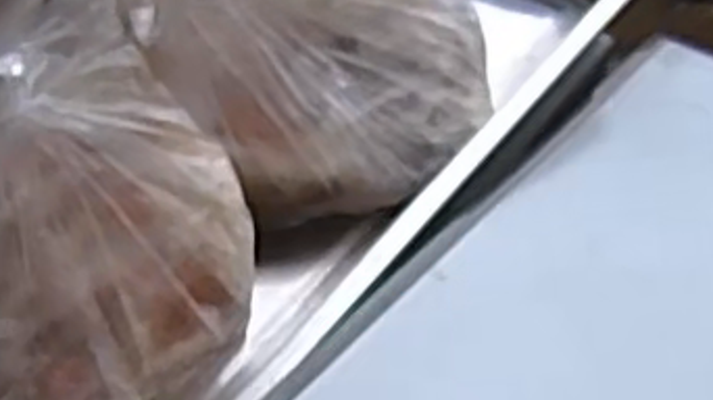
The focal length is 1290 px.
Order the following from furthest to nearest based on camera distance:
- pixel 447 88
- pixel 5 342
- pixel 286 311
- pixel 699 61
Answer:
pixel 699 61, pixel 447 88, pixel 286 311, pixel 5 342

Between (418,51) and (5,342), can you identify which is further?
(418,51)

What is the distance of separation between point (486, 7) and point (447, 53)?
0.472 feet

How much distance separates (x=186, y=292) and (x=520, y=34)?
1.195 feet

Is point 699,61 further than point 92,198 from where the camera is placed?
Yes

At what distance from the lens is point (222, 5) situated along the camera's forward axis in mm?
672

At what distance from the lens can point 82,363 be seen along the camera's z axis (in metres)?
0.545

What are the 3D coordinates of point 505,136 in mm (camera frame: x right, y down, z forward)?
(77, -33, 679)

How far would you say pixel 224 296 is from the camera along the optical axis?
0.571m

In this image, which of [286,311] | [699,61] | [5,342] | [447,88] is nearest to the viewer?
[5,342]

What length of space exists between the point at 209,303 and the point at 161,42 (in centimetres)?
16.2

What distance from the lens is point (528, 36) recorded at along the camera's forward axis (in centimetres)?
84.3

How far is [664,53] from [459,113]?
0.199m

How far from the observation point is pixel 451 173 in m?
0.660

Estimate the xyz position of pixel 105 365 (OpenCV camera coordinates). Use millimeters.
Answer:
(-106, 70, 542)

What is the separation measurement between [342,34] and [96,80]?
0.148m

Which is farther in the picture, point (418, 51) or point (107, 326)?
point (418, 51)

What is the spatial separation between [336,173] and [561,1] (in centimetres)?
26.1

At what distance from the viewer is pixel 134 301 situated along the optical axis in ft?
1.822

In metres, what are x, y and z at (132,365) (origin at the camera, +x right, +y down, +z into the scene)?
(-0.096, 0.071, 0.548)

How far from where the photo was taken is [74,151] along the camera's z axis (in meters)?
0.567

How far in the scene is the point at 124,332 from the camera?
0.550 meters

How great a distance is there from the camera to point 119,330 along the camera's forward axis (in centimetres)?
55.1
